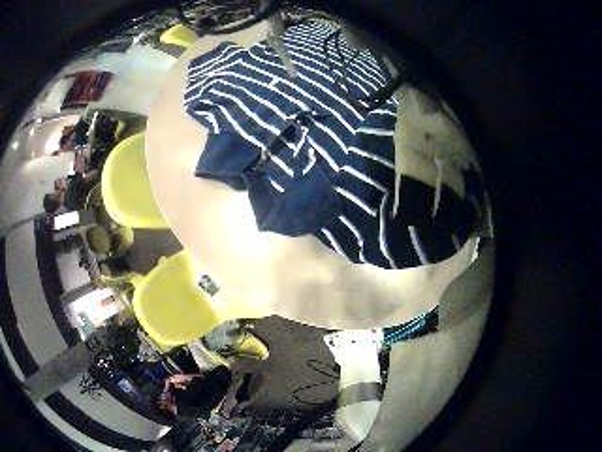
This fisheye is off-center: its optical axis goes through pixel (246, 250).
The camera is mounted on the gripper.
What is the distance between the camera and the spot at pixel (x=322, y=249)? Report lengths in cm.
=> 18.3 centimeters
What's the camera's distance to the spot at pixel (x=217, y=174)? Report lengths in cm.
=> 17.2 centimeters
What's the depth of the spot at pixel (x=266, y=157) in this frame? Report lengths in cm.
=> 17.5 centimeters
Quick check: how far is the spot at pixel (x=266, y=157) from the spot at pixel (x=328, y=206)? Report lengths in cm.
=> 11.0 centimeters
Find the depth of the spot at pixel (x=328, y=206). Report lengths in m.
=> 0.135 meters
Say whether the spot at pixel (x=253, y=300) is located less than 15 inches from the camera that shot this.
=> Yes
